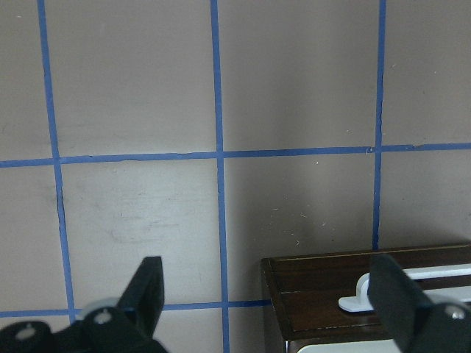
Input: How far across, left or right, is the point seen at [317, 283] from the jaws? Tell me briefly.
Output: Maybe 83mm to the right.
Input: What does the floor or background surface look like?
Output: It is a plain greyish-beige surface divided into large squares by blue lines.
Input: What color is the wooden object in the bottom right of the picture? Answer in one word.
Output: Brown
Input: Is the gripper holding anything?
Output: No, its fingers are wide apart with nothing held between them.
Input: Should the arm shift up or down, in the image from its camera, to be aimed at the point seen at [317, 283]? Tell me briefly.
Output: That's a move down.
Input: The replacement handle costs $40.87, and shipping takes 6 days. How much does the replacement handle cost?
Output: $40.87
